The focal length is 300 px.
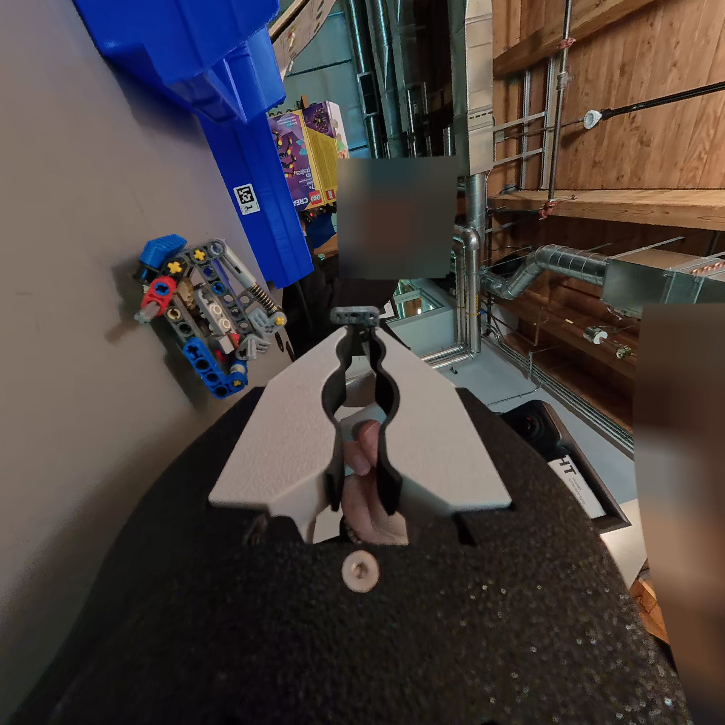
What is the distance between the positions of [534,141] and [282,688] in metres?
4.548

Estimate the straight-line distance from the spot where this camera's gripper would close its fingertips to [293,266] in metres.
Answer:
0.437

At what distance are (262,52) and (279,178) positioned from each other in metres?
0.173

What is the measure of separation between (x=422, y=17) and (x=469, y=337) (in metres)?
4.459

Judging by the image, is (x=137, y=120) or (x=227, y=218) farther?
(x=227, y=218)

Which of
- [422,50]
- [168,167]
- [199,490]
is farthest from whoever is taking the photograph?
[422,50]

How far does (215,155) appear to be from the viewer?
0.471 metres

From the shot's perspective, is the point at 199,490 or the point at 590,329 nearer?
the point at 199,490

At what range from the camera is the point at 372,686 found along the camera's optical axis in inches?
1.54

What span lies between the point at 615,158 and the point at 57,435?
12.435 feet

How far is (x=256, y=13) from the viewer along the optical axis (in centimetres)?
16.3

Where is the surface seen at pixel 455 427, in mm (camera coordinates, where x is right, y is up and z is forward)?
(25, -18, 83)

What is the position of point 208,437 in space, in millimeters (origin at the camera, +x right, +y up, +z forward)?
(-40, -19, 79)

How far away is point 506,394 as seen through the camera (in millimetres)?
3586

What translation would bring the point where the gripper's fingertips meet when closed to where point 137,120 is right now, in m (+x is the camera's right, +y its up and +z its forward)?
(-0.141, 0.137, 0.038)

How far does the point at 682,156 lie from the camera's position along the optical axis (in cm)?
216.3

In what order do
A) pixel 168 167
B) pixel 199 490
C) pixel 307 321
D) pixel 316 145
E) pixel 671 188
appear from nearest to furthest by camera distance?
pixel 199 490
pixel 168 167
pixel 316 145
pixel 307 321
pixel 671 188

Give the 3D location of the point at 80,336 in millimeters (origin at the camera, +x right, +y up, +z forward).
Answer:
(-92, 9, 99)

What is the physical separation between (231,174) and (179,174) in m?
0.299

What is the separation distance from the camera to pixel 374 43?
486.5 centimetres

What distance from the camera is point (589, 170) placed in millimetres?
2838

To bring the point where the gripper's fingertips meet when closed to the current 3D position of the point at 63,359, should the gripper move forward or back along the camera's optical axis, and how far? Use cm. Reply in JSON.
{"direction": "back", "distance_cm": 6.2}

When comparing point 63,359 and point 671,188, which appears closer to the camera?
point 63,359

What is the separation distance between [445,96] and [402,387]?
558.4 cm

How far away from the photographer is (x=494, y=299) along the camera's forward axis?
412.6cm

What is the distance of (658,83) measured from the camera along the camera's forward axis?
7.124 ft

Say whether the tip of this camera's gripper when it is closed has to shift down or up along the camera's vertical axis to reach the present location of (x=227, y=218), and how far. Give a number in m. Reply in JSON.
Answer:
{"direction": "up", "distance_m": 0.147}
